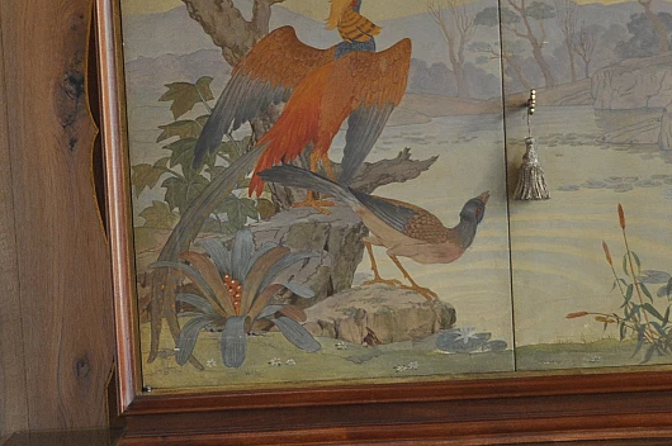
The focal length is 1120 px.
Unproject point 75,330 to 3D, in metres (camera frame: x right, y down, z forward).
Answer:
(-0.39, 0.16, 1.66)

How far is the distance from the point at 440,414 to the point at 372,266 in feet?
0.70

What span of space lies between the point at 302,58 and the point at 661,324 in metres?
0.59

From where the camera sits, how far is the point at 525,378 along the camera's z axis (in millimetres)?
1502

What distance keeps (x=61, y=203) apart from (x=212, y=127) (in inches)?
11.8

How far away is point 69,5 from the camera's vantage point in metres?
1.62

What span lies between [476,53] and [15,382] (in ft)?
2.71

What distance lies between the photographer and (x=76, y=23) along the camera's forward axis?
5.33 feet

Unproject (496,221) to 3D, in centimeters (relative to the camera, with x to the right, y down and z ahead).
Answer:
(21, 0, 150)

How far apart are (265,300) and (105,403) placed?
0.33 metres

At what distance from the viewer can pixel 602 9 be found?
149 cm

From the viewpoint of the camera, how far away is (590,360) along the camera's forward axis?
1.51 m

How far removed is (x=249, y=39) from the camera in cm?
149

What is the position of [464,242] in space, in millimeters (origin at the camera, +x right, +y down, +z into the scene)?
(171, 25, 1504)

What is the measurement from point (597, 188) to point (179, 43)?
59 centimetres

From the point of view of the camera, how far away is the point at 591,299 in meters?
1.51

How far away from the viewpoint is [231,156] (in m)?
1.50

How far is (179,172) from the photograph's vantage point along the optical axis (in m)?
1.50
